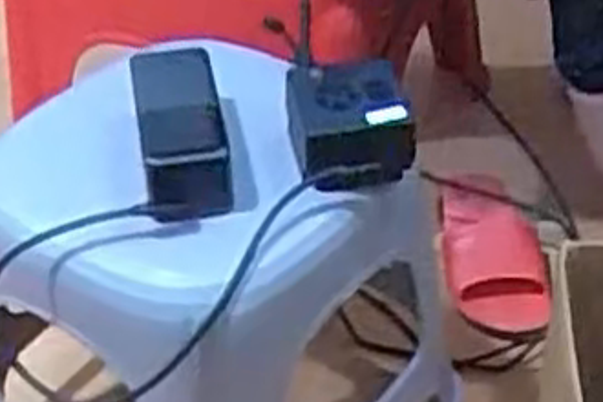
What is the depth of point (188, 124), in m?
0.807
